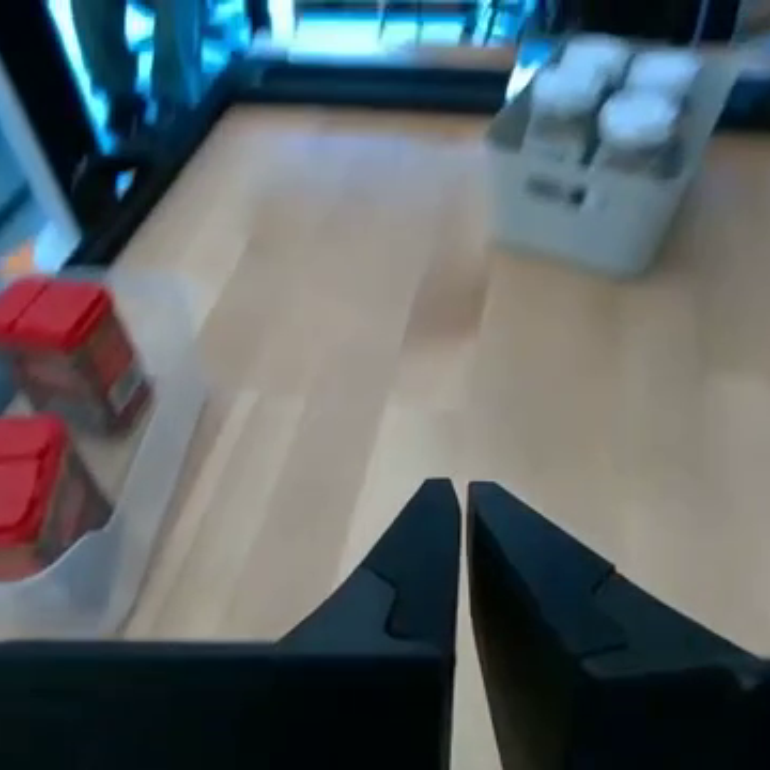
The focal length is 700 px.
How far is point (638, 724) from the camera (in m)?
0.046
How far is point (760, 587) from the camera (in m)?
0.332
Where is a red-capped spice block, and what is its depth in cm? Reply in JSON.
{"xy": [22, 503], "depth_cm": 28.8}
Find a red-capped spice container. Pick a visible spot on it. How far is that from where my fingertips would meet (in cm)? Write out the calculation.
Where the fingertips would meet: pixel (442, 513), depth ≈ 11.0 cm
Red-capped spice container: pixel (52, 328), depth ≈ 36.0 cm
Ahead = object depth - fingertip depth = 36.0 - 11.0 = 25.0 cm
Right of the fingertips ≈ -18.0 cm
Down from the fingertips ≈ -5.3 cm
Distance = √(ahead² + right² + down²) = √(25.0² + (-18.0)² + (-5.3)²) = 31.3 cm
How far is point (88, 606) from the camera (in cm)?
30.4
